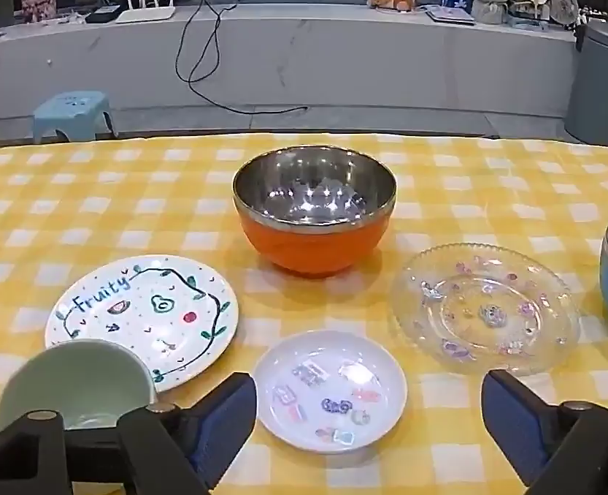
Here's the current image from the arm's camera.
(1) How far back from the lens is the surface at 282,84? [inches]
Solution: About 69.4 inches.
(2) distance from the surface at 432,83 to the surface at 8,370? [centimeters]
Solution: About 166.5 centimeters.
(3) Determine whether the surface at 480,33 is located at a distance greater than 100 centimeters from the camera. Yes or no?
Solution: Yes.
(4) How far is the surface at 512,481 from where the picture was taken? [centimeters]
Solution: About 29.5 centimeters.
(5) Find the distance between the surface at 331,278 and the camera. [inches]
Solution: About 17.8 inches.
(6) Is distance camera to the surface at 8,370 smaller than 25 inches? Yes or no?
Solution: Yes.
